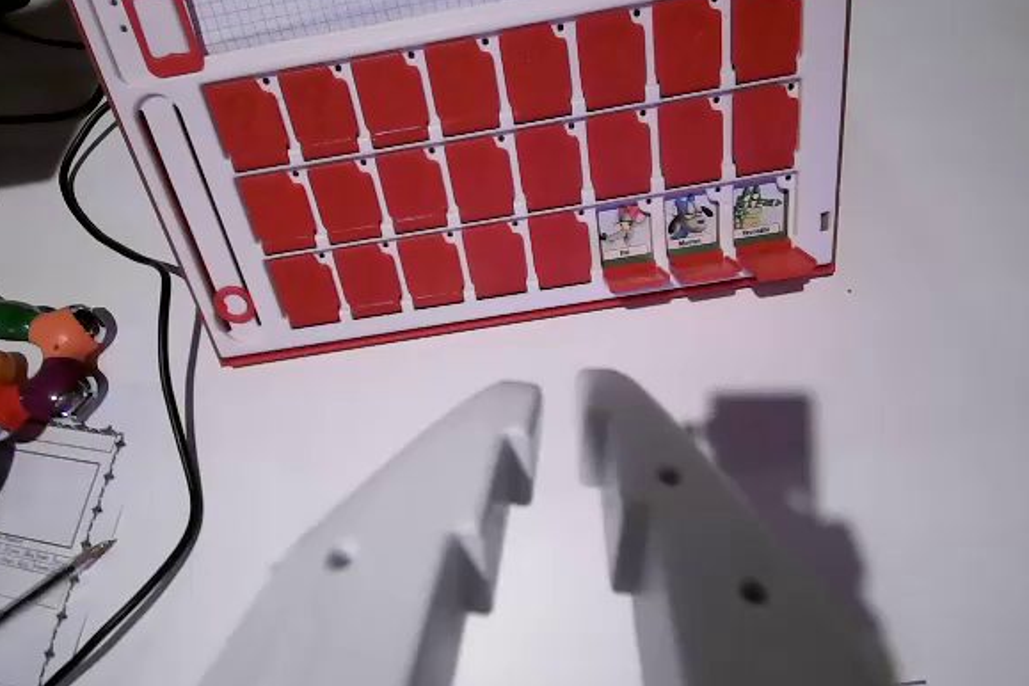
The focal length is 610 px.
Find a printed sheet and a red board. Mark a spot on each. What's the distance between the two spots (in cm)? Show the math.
Printed sheet: pixel (23, 509), depth ≈ 30.7 cm
Red board: pixel (468, 322), depth ≈ 30.8 cm
Gap across the image ≈ 24.0 cm
Depth gap = 30.8 - 30.7 = 0.1 cm
Total distance = √(gap across the image² + depth gap²) = √(24.0² + 0.1²) = 24.0 cm
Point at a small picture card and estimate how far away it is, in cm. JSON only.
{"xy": [624, 233], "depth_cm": 28.8}
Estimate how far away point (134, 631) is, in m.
0.282
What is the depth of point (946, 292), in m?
0.295
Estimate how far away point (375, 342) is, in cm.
31.2
